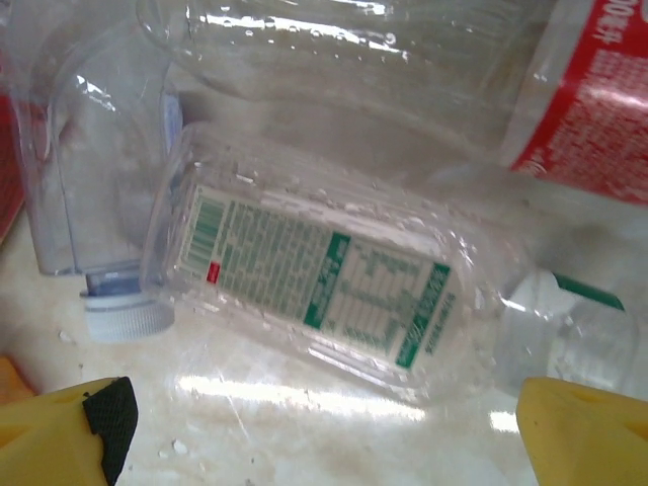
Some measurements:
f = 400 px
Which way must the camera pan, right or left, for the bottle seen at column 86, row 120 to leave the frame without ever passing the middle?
Right.
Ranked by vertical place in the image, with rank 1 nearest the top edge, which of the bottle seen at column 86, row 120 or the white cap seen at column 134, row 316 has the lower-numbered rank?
The bottle.
